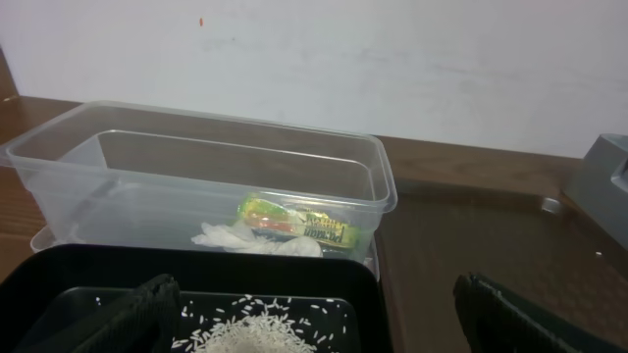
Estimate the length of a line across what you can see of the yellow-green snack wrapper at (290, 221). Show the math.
Real span ≈ 10.1 cm
Edge pixels: (239, 211), (358, 236)
Apparent span = sqrt((358 - 239)^2 + (236 - 211)^2) = 122 px
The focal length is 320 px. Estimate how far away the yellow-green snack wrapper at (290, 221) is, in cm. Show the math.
Distance = focal length * real span / apparent span = 320 * 10.1 / 122 = 26.5 cm
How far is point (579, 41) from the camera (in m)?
0.528
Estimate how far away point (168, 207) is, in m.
0.259
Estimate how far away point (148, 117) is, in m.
0.362
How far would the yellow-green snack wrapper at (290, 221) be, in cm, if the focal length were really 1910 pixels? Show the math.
Distance = focal length * real span / apparent span = 1910 * 10.1 / 122 = 158.1 cm
